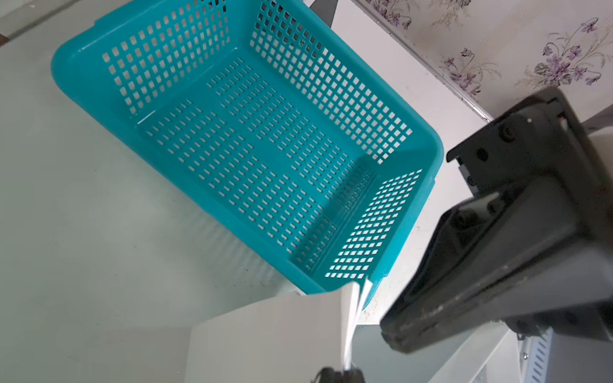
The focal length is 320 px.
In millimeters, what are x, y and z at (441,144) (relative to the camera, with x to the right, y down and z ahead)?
(179, -57, 399)

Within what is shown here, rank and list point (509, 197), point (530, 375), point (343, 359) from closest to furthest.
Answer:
point (343, 359) < point (509, 197) < point (530, 375)

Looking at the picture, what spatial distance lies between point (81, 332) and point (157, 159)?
18.0cm

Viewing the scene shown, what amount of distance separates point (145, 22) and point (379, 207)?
321mm

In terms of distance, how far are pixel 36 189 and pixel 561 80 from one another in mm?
826

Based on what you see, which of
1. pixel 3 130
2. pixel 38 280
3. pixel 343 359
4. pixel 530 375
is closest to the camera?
pixel 343 359

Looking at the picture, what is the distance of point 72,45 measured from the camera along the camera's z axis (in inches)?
12.14

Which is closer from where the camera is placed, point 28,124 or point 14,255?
point 14,255

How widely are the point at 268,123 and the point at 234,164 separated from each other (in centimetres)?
7.7

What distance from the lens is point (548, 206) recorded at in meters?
0.106

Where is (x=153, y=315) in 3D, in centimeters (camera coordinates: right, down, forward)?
(-15.6, 12.2, 34.9)

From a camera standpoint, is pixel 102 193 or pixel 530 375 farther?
pixel 530 375

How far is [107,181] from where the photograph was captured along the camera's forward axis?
0.380m

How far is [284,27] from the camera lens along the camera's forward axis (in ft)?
1.414

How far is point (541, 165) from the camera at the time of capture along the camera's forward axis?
112 mm

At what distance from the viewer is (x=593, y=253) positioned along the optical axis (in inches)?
3.93

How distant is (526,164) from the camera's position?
0.119 meters

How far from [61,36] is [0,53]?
0.193 ft

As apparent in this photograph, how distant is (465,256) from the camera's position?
115 millimetres

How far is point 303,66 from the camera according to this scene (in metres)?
0.449

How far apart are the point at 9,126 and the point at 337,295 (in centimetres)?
42.1

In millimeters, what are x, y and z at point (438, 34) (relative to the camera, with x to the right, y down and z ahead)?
(282, -310, 652)

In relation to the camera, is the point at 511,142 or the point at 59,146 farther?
the point at 59,146
